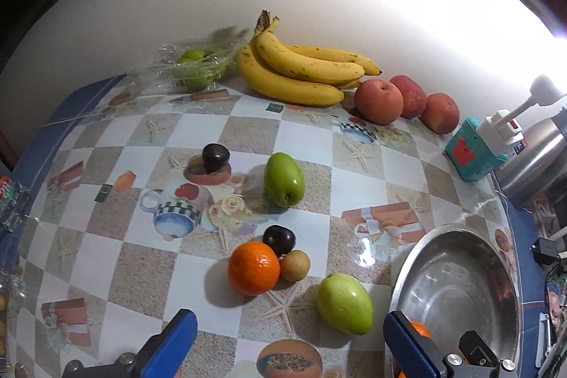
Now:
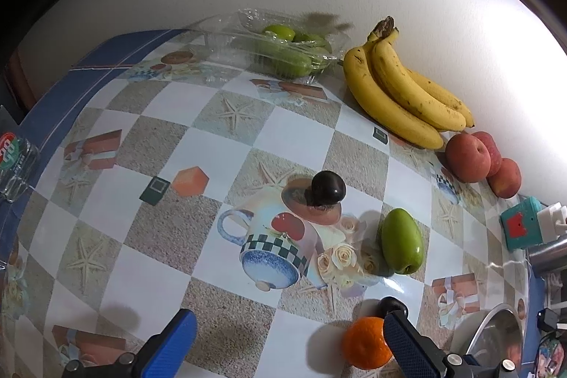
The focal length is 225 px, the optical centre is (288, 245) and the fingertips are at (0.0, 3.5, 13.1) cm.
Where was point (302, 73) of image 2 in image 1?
[205, 82]
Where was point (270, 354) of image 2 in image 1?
[175, 291]
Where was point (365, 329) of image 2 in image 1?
[237, 250]
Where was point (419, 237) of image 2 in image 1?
[297, 171]
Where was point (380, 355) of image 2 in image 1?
[251, 272]
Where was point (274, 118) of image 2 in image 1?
[181, 123]
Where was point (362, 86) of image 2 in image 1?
[251, 74]
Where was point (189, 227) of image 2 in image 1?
[123, 209]
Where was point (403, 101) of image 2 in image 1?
[288, 73]
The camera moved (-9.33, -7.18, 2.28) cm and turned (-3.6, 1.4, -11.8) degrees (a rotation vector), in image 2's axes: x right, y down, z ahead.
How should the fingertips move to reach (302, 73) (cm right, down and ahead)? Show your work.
In image 1: (205, 82)
Lens distortion: too large to triangulate
Depth: about 21.5 cm
Right of the camera: about 1.7 cm
Down from the camera: about -21.0 cm
From the fingertips = (right, down, depth) - fingertips = (1.7, -21.0, 21.5) - (0.0, 3.5, 13.1) = (1.7, -24.5, 8.4) cm
Would closing now pinch that exact spot? no
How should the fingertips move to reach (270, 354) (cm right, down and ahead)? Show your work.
In image 1: (175, 291)
Lens distortion: too large to triangulate
Depth: about 14.9 cm
Right of the camera: about -1.3 cm
Down from the camera: about 7.9 cm
From the fingertips = (right, down, depth) - fingertips = (-1.3, 7.9, 14.9) - (0.0, 3.5, 13.1) = (-1.3, 4.4, 1.8) cm
Would closing now pinch that exact spot? no
